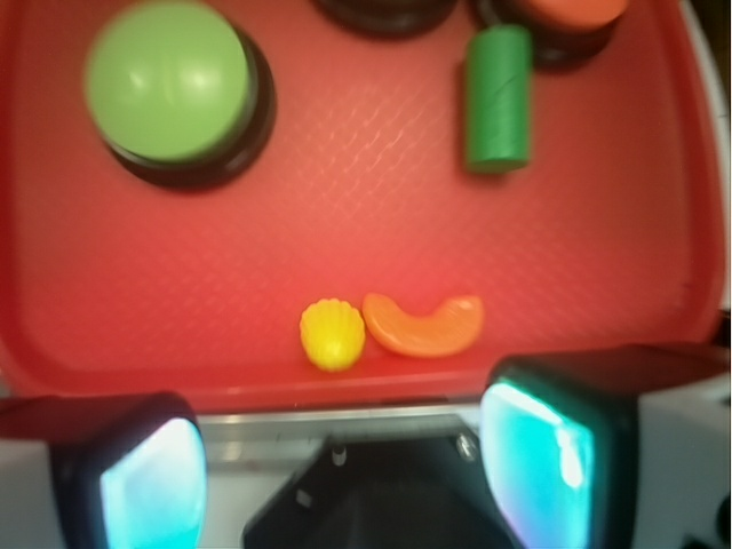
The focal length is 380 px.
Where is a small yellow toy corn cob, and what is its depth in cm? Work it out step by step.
Position in the image: (332, 334)
Opposite edges: (300, 335), (365, 335)
Apparent size = 365 - 300 = 65 px
Physical size ≈ 2.9 cm
Depth = focal length × physical size / apparent size = 380 × 2.9 / 65 = 17.0 cm
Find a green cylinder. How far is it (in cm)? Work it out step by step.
Position in the image: (500, 96)
Opposite edges: (464, 97), (529, 98)
Apparent size = √((529 - 464)² + (98 - 97)²) = 65 px
Physical size ≈ 2.9 cm
Depth = focal length × physical size / apparent size = 380 × 2.9 / 65 = 17.0 cm
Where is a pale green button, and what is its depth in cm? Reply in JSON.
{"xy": [168, 80], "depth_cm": 14.8}
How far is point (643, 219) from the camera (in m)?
0.202
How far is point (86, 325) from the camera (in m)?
0.183
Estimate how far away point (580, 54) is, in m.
0.181
